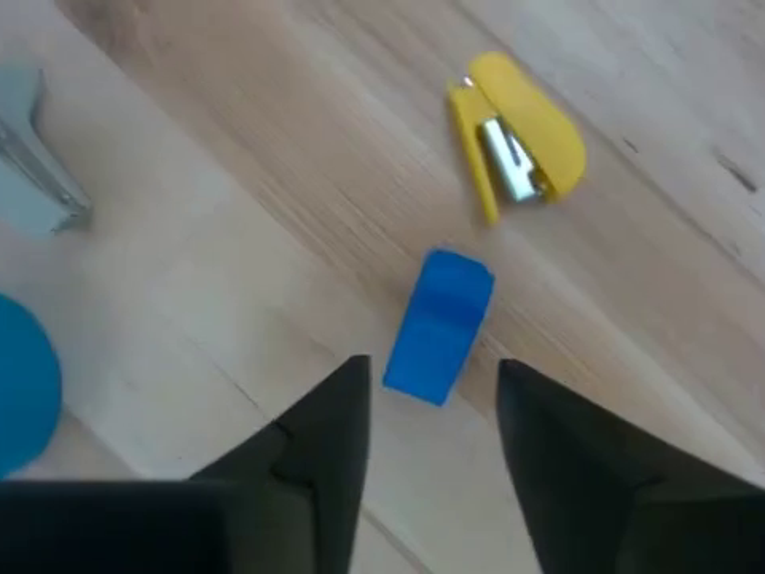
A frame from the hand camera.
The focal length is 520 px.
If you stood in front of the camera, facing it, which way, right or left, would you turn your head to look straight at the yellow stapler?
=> Left.
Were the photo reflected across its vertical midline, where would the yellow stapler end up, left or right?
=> Left.
